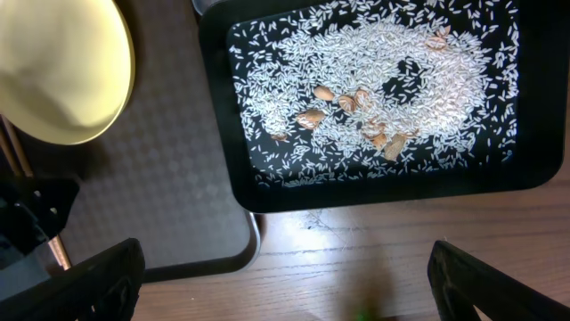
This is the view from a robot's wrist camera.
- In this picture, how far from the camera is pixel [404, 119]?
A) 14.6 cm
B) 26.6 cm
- B) 26.6 cm
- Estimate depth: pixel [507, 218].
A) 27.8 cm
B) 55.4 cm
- A) 27.8 cm
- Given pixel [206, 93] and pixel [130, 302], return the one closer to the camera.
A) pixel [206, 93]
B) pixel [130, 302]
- B) pixel [130, 302]
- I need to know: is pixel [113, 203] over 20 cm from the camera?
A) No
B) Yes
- B) Yes
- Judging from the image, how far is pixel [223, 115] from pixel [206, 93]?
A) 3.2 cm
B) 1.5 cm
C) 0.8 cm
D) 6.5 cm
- A) 3.2 cm
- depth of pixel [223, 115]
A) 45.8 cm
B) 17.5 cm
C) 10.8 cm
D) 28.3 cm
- D) 28.3 cm
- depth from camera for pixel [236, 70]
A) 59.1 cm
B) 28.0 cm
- B) 28.0 cm
